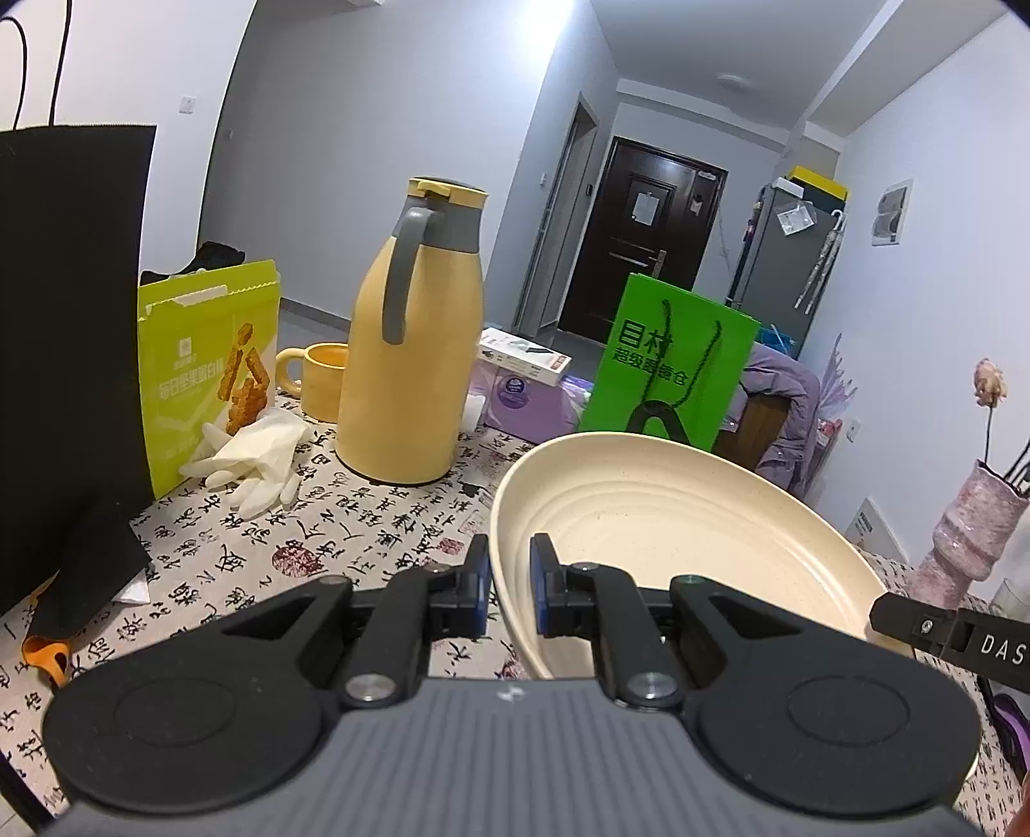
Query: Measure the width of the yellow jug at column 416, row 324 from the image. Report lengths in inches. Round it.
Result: about 5in
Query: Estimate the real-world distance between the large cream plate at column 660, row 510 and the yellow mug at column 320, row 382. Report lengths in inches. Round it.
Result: about 19in
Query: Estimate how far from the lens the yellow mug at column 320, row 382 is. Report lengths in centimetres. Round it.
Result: about 58cm
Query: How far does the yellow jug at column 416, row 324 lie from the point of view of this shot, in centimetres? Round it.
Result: about 45cm
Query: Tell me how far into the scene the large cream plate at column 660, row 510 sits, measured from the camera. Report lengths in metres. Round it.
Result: about 0.22m
